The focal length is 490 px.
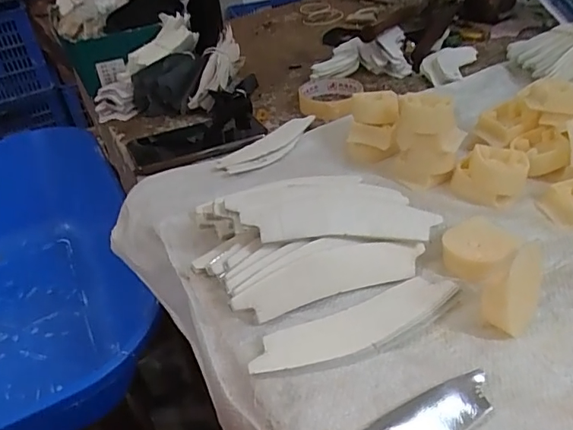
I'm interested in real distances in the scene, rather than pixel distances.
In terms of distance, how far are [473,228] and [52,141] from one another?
0.711m

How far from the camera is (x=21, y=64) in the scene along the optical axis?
1.704 meters

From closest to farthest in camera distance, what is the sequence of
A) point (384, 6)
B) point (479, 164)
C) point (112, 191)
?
1. point (479, 164)
2. point (112, 191)
3. point (384, 6)

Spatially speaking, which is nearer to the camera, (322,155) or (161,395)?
(322,155)

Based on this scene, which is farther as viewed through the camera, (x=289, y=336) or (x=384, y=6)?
(x=384, y=6)

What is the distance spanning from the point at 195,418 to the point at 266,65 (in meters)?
0.770

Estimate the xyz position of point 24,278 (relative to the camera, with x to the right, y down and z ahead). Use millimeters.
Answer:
(-451, 109, 836)

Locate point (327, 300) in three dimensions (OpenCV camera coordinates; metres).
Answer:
(0.032, 0.065, 0.378)

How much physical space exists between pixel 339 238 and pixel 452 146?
171 millimetres

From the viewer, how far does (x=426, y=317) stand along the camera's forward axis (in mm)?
350

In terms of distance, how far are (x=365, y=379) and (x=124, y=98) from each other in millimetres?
523

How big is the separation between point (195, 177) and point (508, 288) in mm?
332

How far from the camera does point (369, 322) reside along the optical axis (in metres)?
0.350

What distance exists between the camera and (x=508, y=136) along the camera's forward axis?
0.516m

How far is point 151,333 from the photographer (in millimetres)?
1194

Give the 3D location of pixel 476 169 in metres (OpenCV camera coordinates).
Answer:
(0.182, -0.044, 0.476)

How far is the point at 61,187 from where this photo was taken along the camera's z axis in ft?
2.866

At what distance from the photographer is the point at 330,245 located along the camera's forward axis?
0.389 m

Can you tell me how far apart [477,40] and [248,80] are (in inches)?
15.53

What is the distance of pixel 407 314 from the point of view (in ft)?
1.152

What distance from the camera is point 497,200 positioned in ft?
1.541

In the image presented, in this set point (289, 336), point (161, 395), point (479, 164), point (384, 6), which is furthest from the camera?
point (161, 395)

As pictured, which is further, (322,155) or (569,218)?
(322,155)
